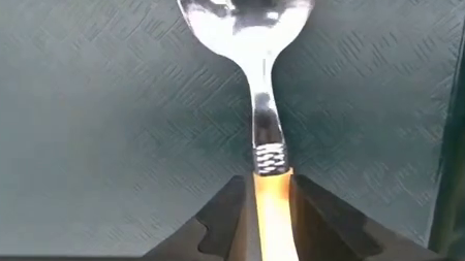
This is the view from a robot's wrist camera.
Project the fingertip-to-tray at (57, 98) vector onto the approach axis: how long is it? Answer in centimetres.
1.2
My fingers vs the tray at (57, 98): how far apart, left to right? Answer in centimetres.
6.9 left
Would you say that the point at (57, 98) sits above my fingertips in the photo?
yes
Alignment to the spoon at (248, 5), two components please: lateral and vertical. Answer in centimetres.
0.6 left, then 5.6 up
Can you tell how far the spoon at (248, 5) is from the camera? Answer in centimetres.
8.9
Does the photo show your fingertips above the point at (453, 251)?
yes
